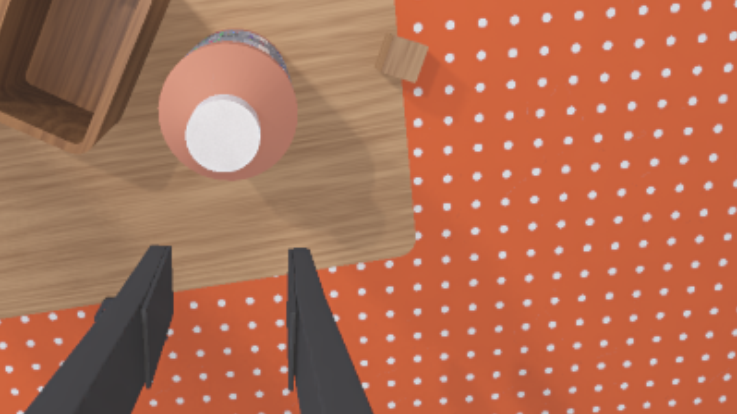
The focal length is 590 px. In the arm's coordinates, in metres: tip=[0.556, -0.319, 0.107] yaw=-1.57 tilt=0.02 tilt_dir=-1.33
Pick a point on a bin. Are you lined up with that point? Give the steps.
Bin: pixel (67, 39)
Where the gripper would land: (242, 165)
Gap right in the image ≈ -0.109 m
Gap up in the image ≈ 0.036 m
Image right, in the arm's axes = (cos(yaw), sin(yaw)) = (cos(-1.57), sin(-1.57)) = (0.001, -1.000)
Image up, in the arm's axes = (-sin(yaw), cos(yaw)) = (1.000, 0.001)
Move = gap right × image right + gap up × image up = -0.109 × (0.001, -1.000) + 0.036 × (1.000, 0.001) = (0.036, 0.109) m
Target = tip + move = (0.556, -0.319) + (0.036, 0.109) = (0.592, -0.210) m
Distance to move = √(0.036² + 0.109²) = 0.115 m
Lined up (within 0.02 m)? 0.115 ≥ 0.02, so no
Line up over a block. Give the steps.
Block: pixel (401, 58)
Where the gripper would land: (242, 165)
Gap right in the image ≈ 0.090 m
Gap up in the image ≈ 0.032 m
Image right, in the arm's axes = (cos(yaw), sin(yaw)) = (cos(-1.57), sin(-1.57)) = (0.001, -1.000)
Image up, in the arm's axes = (-sin(yaw), cos(yaw)) = (1.000, 0.001)
Move = gap right × image right + gap up × image up = 0.090 × (0.001, -1.000) + 0.032 × (1.000, 0.001) = (0.032, -0.090) m
Target = tip + move = (0.556, -0.319) + (0.032, -0.090) = (0.588, -0.409) m
Distance to move = √(0.032² + (-0.090)²) = 0.096 m
Already lined up (within 0.02 m)? 0.096 ≥ 0.02, so no
